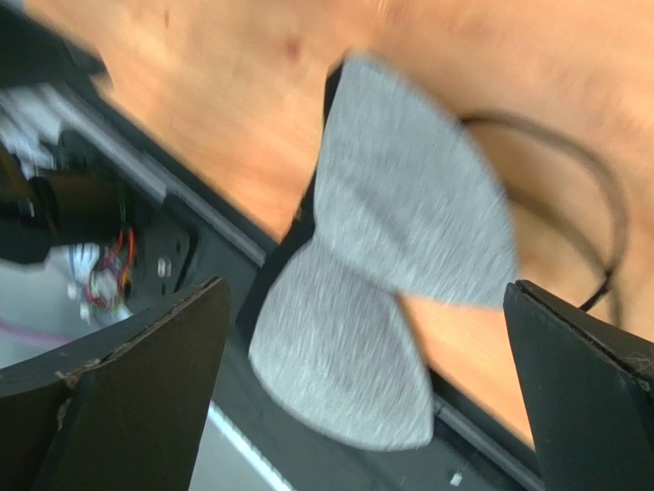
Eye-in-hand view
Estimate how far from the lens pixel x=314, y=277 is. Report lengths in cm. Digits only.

30.5

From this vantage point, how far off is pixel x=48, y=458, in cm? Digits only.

7.2

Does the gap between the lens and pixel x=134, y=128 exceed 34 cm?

yes

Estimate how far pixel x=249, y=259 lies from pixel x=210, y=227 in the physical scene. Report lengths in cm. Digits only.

4.5

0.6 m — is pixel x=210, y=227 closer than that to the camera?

yes

